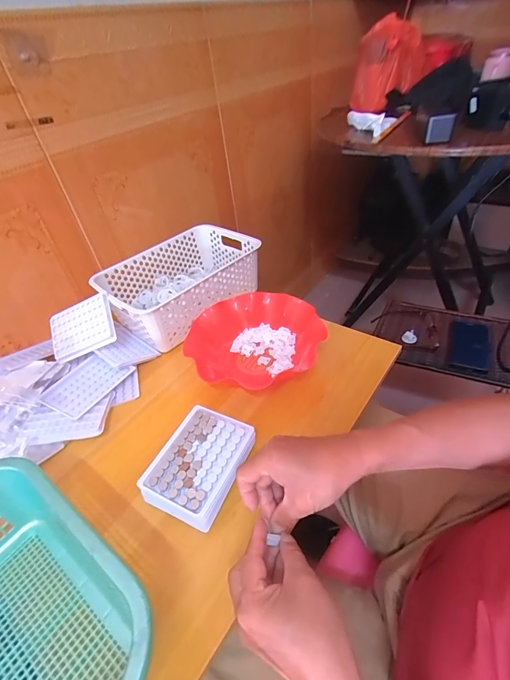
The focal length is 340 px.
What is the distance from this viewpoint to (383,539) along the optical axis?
0.47m

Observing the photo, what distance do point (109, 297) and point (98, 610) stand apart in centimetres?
44.7

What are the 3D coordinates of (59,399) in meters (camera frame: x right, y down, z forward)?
(-0.319, 0.097, 0.550)

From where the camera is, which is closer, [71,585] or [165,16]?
[71,585]

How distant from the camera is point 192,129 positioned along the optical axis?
0.84 m

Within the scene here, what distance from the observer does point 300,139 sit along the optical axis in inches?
44.95

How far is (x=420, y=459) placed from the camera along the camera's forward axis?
33.9cm

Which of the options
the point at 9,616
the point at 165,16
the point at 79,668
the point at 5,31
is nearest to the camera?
the point at 79,668

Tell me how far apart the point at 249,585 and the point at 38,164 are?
27.00 inches

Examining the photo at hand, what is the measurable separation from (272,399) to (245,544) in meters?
0.20

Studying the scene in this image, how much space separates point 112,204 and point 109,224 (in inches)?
1.64

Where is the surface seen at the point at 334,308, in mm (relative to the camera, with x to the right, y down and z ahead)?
(398, -158, 1690)

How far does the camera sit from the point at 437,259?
1.58m

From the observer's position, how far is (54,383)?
587mm

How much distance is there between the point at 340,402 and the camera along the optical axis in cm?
51.1

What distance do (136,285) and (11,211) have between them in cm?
24.9

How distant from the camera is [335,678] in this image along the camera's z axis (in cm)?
24.7

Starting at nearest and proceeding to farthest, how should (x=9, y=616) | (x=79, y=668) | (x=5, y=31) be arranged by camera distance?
(x=79, y=668), (x=9, y=616), (x=5, y=31)

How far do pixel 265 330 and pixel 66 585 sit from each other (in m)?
0.46

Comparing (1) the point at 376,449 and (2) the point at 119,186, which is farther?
(2) the point at 119,186

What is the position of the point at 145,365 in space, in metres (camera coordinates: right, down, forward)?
(-0.203, 0.048, 0.623)

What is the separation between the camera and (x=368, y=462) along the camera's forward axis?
1.079 feet

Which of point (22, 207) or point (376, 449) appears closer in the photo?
point (376, 449)
